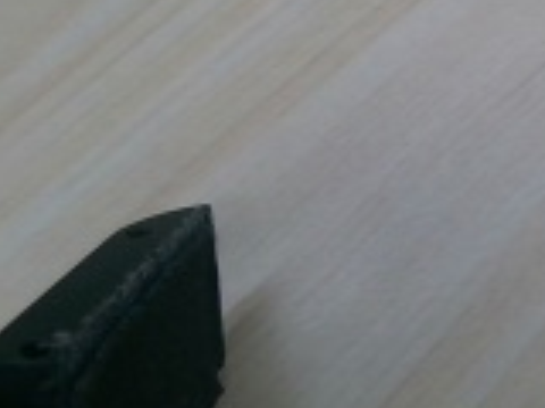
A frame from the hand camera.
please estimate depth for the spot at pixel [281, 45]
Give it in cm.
13.1

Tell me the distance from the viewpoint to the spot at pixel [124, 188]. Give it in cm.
12.5

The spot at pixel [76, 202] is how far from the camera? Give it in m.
0.125

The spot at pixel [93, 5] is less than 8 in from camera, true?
yes

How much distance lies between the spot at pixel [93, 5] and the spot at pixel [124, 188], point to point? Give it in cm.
3.9

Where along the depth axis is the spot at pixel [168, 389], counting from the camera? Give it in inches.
3.2

